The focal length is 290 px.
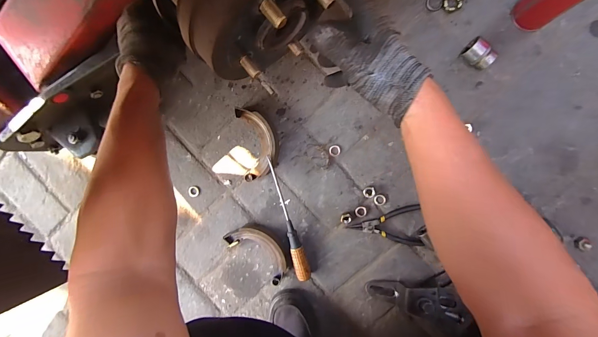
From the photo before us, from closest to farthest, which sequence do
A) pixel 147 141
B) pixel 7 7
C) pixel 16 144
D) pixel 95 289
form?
pixel 95 289 < pixel 147 141 < pixel 7 7 < pixel 16 144

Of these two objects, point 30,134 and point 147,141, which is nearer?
point 147,141

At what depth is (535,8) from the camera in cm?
44.9

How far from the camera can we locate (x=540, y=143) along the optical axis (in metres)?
0.51

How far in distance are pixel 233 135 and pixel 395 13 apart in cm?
37.7

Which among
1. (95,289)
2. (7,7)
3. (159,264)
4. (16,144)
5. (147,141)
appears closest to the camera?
(95,289)

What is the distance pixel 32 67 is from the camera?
0.45 metres

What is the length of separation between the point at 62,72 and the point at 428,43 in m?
0.60

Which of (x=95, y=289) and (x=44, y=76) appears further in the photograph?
(x=44, y=76)

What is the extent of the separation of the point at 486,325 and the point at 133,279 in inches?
12.36

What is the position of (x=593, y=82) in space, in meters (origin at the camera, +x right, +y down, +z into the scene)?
(0.503, -0.147, 0.491)

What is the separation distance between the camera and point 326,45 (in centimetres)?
27.3

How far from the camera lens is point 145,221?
283 mm

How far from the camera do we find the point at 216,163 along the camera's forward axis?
585 millimetres

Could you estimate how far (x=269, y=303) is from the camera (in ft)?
1.95

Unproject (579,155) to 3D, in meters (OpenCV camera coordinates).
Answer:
(0.488, -0.022, 0.501)

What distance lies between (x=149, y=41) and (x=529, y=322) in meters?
0.44

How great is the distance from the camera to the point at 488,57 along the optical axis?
47.9 cm

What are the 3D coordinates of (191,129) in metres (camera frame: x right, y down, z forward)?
(-0.218, -0.080, 0.584)

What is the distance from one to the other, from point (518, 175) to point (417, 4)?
35.2 cm

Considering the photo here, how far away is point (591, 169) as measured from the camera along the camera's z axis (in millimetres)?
502

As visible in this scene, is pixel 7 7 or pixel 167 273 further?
pixel 7 7

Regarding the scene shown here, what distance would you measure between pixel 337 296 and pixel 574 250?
0.43 m
